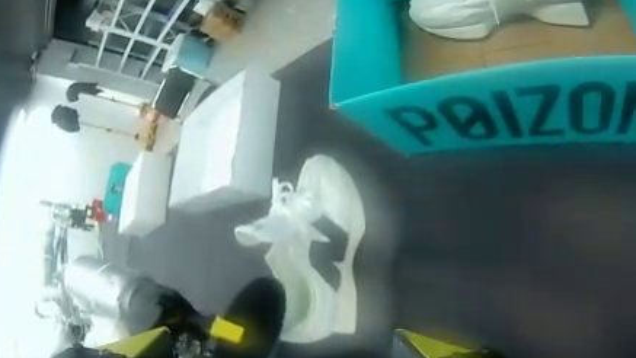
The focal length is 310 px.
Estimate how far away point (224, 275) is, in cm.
75.6
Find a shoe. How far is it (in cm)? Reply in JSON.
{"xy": [313, 227], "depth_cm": 42.8}
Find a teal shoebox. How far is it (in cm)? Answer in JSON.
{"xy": [507, 96], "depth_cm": 19.9}
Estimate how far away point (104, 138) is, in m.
3.94
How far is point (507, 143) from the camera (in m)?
0.28
